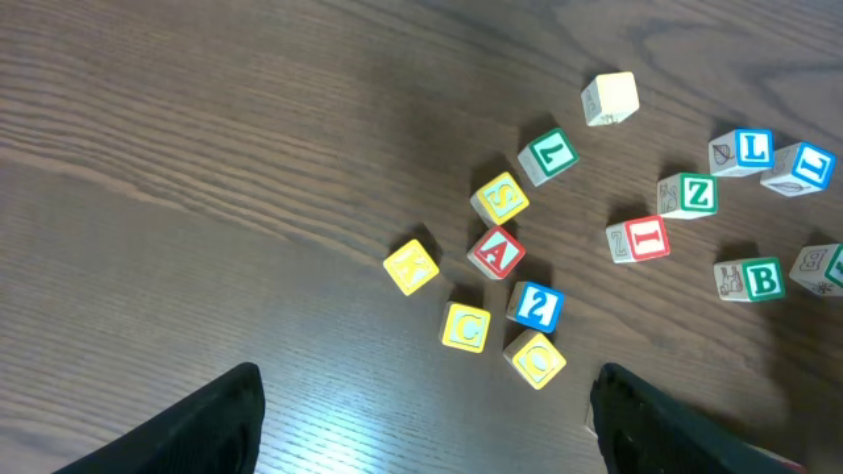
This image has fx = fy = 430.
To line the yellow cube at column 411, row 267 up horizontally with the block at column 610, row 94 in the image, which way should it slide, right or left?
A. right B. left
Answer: A
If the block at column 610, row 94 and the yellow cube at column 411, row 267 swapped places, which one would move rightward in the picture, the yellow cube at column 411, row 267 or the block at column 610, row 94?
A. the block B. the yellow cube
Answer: B
